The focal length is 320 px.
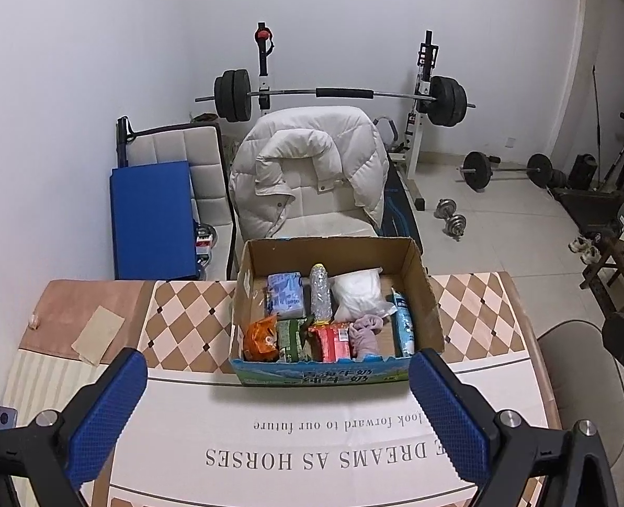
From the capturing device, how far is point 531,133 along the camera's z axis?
226.8 centimetres

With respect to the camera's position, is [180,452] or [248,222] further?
[248,222]

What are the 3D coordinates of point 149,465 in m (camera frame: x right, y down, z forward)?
(-0.269, 0.369, 0.412)

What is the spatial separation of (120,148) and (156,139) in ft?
0.492

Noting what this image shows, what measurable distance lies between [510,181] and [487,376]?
2.492m

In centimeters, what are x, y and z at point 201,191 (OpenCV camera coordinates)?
(-42.8, -24.3, 118.9)

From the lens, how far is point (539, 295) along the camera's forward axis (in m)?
1.581

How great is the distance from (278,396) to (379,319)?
0.755 ft

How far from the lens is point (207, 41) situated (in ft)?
5.441

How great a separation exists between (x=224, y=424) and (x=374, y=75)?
218.7 cm

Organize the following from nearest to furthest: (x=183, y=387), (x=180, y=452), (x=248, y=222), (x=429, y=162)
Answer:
(x=180, y=452)
(x=183, y=387)
(x=248, y=222)
(x=429, y=162)

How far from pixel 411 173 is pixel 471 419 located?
91.45 inches

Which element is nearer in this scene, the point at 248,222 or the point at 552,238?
the point at 248,222

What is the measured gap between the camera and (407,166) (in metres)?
2.206

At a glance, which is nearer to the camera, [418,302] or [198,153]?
[418,302]

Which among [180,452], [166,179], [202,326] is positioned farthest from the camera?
[166,179]

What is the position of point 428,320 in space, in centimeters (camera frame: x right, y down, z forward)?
(21.2, 12.1, 54.9)

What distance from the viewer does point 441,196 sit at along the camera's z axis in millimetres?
2175

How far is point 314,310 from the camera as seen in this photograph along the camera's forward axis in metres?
0.609

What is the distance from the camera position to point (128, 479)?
1.269ft

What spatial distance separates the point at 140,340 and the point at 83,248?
487 mm

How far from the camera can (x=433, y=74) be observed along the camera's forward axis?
1935 millimetres

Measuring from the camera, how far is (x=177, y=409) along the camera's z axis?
0.492 metres
